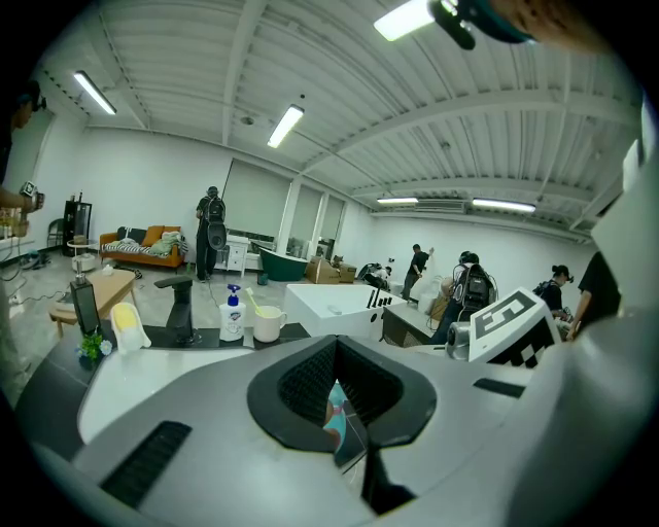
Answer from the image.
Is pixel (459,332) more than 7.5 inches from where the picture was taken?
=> No.
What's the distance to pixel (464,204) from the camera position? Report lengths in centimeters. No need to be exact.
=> Around 287 centimeters.
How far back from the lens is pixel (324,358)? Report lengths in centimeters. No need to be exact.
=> Around 9 centimeters.
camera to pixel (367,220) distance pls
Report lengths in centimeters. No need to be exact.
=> Around 490 centimeters.
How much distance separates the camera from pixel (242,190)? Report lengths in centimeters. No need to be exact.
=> Around 317 centimeters.
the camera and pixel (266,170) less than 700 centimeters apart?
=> Yes.
